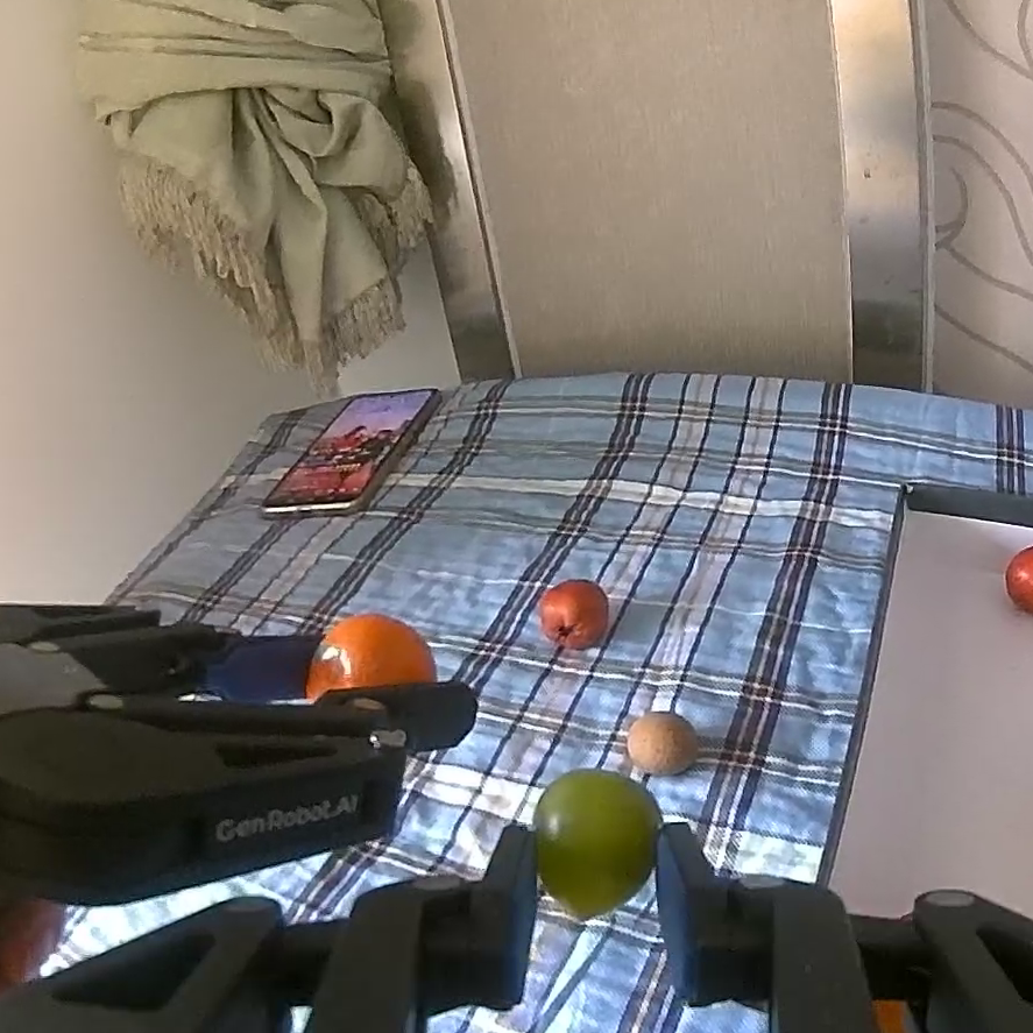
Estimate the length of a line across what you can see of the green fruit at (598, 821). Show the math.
Real size: about 2.5 cm
Edges: (598, 770), (598, 915)
Apparent size = 915 - 770 = 145 px
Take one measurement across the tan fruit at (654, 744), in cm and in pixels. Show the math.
Real size: about 2.7 cm
Edges: (625, 744), (700, 744)
Apparent size = 700 - 625 = 75 px
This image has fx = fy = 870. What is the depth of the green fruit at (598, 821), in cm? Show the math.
Depth = focal length * real size / apparent size = 870 * 2.5 / 145 = 15.0 cm
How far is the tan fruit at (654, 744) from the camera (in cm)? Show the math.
Depth = focal length * real size / apparent size = 870 * 2.7 / 75 = 31.3 cm
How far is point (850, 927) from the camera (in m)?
0.085
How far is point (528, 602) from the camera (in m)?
0.420
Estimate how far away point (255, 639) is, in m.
0.234
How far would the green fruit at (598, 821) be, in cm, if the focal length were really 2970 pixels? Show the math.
Depth = focal length * real size / apparent size = 2970 * 2.5 / 145 = 51.2 cm
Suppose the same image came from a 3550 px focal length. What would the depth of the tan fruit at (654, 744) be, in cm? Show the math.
Depth = focal length * real size / apparent size = 3550 * 2.7 / 75 = 127.8 cm
